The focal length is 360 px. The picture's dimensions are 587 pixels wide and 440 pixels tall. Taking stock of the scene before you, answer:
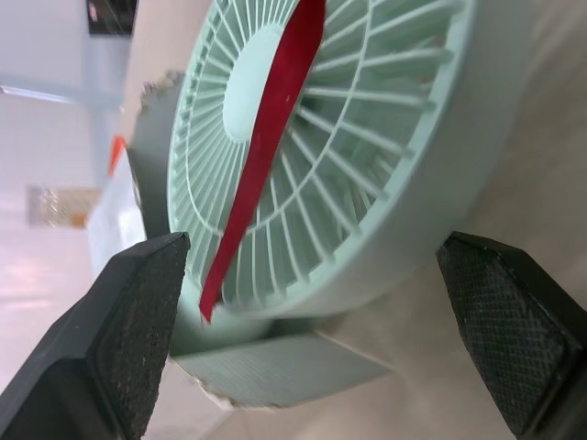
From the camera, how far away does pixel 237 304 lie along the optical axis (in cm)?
9.9

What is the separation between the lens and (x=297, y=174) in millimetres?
88

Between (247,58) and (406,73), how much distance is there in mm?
77

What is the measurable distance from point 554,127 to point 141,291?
0.119 metres

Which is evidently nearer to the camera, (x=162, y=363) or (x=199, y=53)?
(x=162, y=363)

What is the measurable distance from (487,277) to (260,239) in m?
0.053

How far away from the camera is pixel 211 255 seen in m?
0.120

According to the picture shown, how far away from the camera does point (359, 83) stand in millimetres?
75

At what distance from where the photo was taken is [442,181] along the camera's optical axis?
64mm

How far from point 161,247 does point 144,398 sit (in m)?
0.031

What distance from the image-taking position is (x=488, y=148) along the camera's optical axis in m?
0.067

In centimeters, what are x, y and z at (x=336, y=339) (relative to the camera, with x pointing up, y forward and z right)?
(-6.0, 18.0, 2.1)

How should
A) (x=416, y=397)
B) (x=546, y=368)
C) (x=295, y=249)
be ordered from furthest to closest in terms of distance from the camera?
(x=416, y=397)
(x=295, y=249)
(x=546, y=368)

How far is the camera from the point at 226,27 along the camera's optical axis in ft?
0.474

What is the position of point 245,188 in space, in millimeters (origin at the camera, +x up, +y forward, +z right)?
(9, 101, -14)

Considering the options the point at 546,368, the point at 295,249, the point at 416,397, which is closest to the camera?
the point at 546,368

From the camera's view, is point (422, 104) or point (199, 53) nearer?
point (422, 104)

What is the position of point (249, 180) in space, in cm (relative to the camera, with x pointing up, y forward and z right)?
(1.1, 10.1, -1.3)

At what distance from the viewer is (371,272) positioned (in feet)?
0.243

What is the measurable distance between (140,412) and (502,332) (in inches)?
2.77

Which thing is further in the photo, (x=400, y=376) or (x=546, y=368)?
(x=400, y=376)

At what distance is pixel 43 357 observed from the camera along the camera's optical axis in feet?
0.173

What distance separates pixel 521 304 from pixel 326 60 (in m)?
0.066
